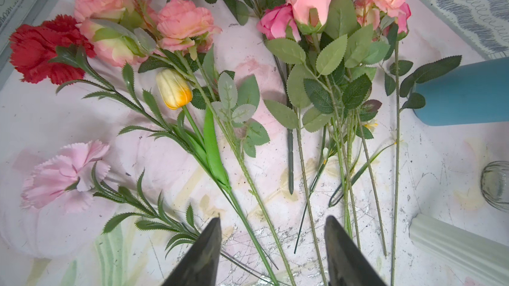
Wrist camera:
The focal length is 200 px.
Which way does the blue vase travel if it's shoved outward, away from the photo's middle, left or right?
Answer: Right.
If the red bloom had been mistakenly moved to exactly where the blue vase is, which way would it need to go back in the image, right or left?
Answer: Left.
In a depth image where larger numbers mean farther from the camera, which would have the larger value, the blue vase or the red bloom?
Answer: The blue vase.
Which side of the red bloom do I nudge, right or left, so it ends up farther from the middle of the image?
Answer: Right.
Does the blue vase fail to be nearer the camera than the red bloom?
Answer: Yes.
